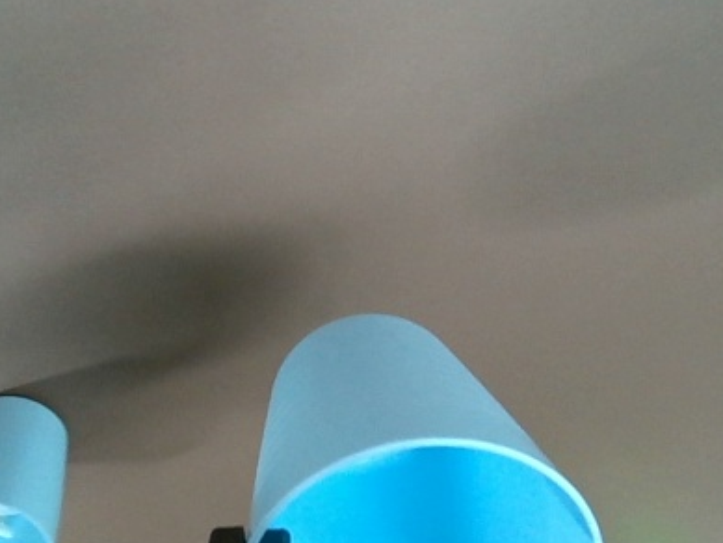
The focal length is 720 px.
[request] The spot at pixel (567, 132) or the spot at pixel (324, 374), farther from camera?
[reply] The spot at pixel (567, 132).
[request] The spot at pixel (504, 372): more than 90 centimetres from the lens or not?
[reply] No.
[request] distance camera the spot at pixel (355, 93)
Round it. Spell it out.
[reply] Thirty-two centimetres.
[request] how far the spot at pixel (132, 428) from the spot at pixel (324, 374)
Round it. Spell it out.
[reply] Twenty-six centimetres.
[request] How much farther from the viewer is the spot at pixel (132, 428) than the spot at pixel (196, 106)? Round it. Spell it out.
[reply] Nine centimetres.
